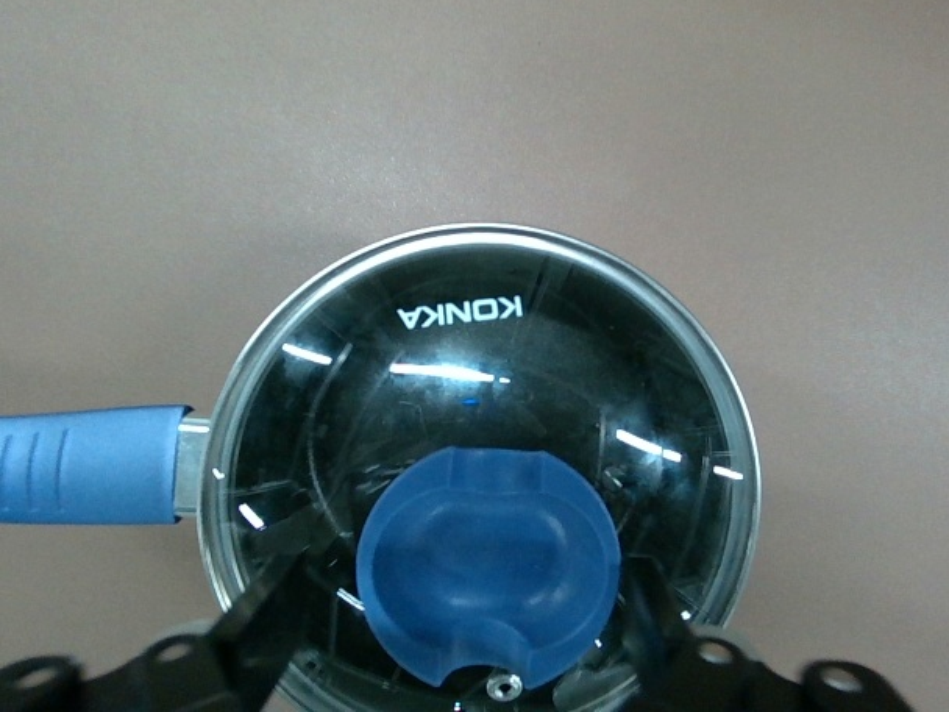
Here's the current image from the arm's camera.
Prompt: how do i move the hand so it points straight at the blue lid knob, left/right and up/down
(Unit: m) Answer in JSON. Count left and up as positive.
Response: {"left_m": -0.007, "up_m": 0.015}

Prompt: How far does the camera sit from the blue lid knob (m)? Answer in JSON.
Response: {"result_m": 0.137}

